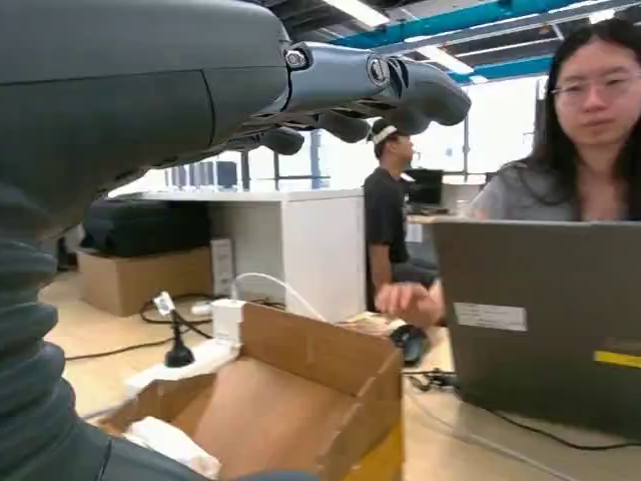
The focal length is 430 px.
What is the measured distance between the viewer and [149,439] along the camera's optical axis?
38.0 centimetres

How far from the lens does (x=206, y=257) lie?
42.42 inches

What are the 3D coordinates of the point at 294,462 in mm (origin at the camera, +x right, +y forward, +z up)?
(-21, 362, -187)

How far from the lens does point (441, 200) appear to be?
3.22m

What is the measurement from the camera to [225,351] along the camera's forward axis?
64.3cm

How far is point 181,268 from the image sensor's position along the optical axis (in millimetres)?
1035

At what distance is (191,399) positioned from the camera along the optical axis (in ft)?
1.46

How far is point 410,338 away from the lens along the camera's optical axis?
701mm

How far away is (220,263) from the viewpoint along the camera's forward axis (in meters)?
1.10

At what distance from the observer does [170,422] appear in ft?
1.40

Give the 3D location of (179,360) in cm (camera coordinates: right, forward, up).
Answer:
(-18.8, 59.3, -16.2)

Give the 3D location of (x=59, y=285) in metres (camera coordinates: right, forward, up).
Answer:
(-0.730, 1.259, -0.126)
